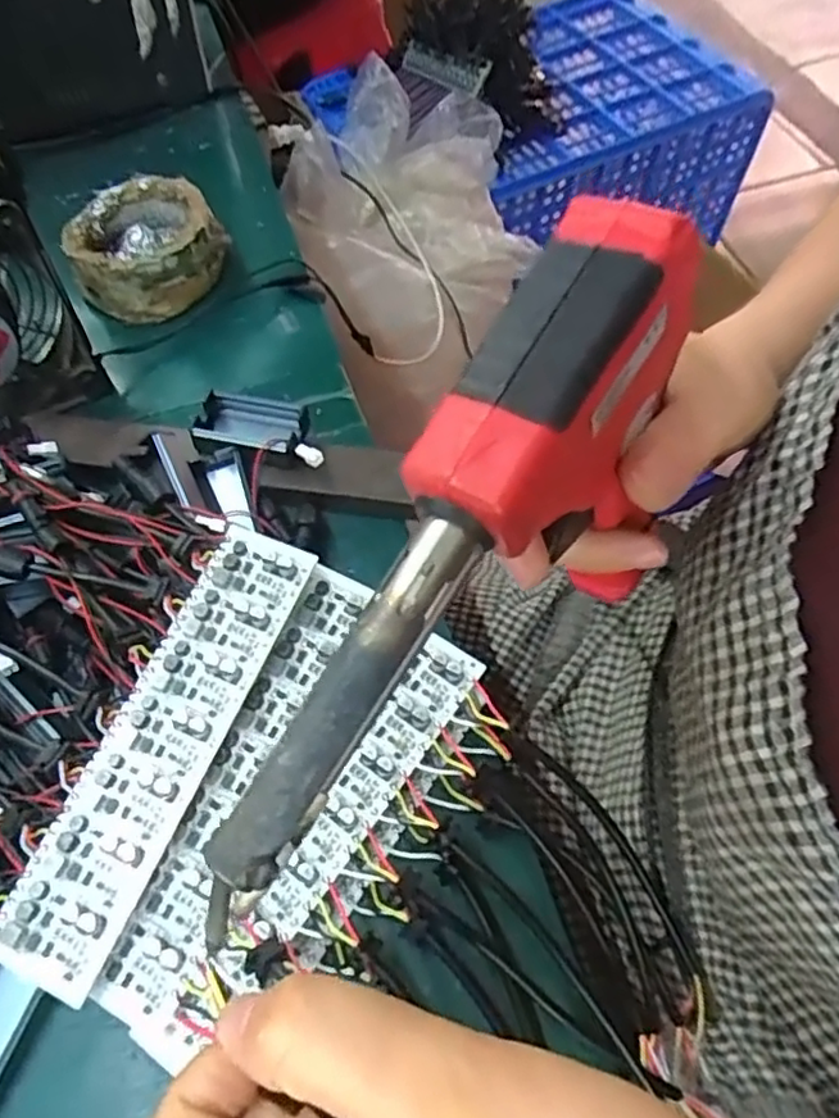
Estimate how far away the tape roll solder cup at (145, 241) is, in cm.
45.6
